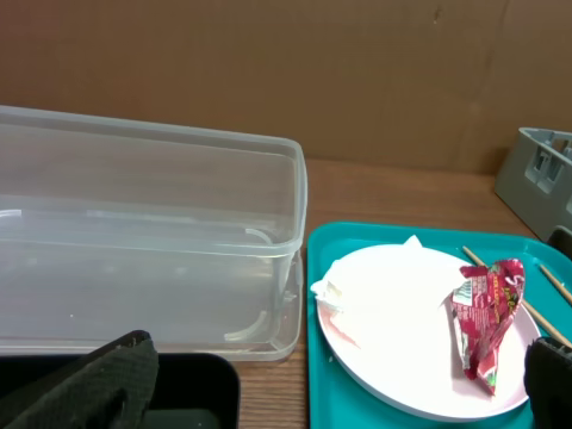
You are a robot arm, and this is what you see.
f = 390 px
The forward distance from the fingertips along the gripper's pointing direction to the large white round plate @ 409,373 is 13.5 centimeters.
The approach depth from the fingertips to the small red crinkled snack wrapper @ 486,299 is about 20.0 centimeters.
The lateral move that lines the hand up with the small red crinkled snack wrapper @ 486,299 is 12.5 centimeters right.
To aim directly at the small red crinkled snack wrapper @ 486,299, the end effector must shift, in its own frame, down.
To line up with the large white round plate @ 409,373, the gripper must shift right.
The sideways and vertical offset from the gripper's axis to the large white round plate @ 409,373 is 4.9 centimeters right and 15.9 centimeters down.
